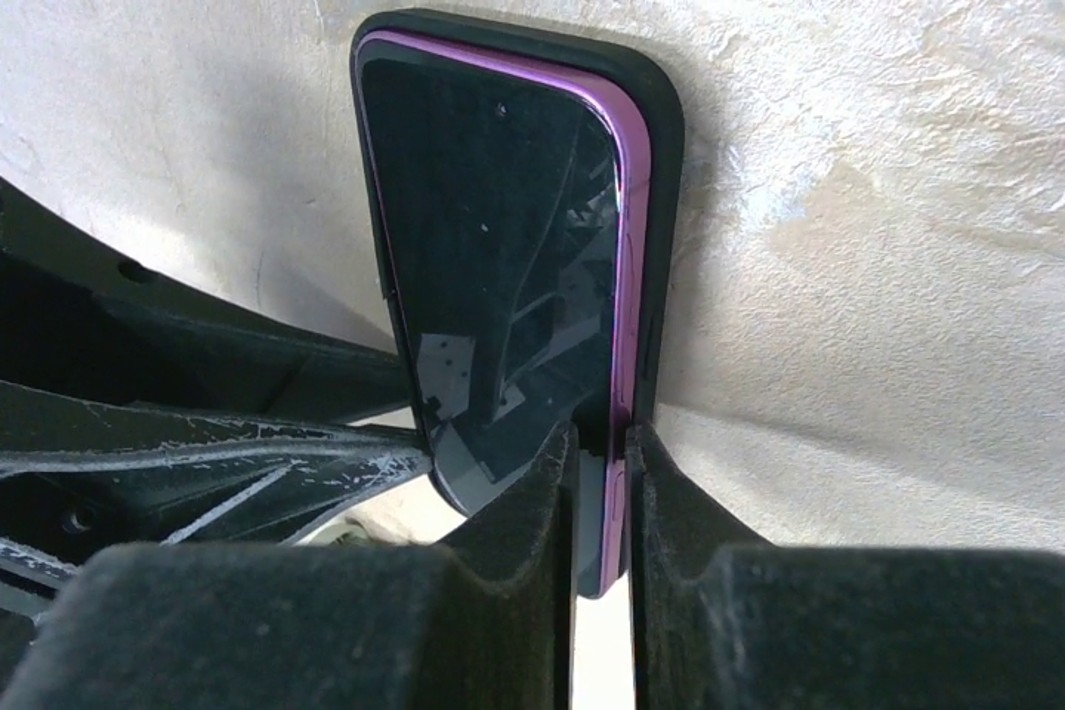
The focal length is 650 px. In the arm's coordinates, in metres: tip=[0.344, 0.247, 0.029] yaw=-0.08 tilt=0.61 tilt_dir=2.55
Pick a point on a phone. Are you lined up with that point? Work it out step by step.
Phone: pixel (521, 124)
Spot straight below the gripper: (636, 394)
Gap right in the image ≈ -0.015 m
Gap up in the image ≈ 0.067 m
Image right, in the arm's axes = (cos(yaw), sin(yaw)) = (cos(-0.08), sin(-0.08)) = (0.997, -0.080)
Image up, in the arm's axes = (-sin(yaw), cos(yaw)) = (0.080, 0.997)
Move = gap right * image right + gap up * image up = -0.015 * (0.997, -0.080) + 0.067 * (0.080, 0.997) = (-0.010, 0.068) m
New position = tip + move = (0.344, 0.247) + (-0.010, 0.068) = (0.334, 0.315) m
Length of the move = sqrt((-0.010)^2 + 0.068^2) = 0.069 m
Lined up (within 0.02 m)? 0.069 >= 0.02, so no
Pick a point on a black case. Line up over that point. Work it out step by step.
Black case: pixel (608, 59)
Spot straight below the gripper: (636, 394)
Gap right in the image ≈ -0.001 m
Gap up in the image ≈ 0.078 m
Image right, in the arm's axes = (cos(yaw), sin(yaw)) = (cos(-0.08), sin(-0.08)) = (0.997, -0.080)
Image up, in the arm's axes = (-sin(yaw), cos(yaw)) = (0.080, 0.997)
Move = gap right * image right + gap up * image up = -0.001 * (0.997, -0.080) + 0.078 * (0.080, 0.997) = (0.005, 0.078) m
New position = tip + move = (0.344, 0.247) + (0.005, 0.078) = (0.349, 0.325) m
Length of the move = sqrt(0.005^2 + 0.078^2) = 0.078 m
Lined up to begin with (within 0.02 m)? 0.078 >= 0.02, so no
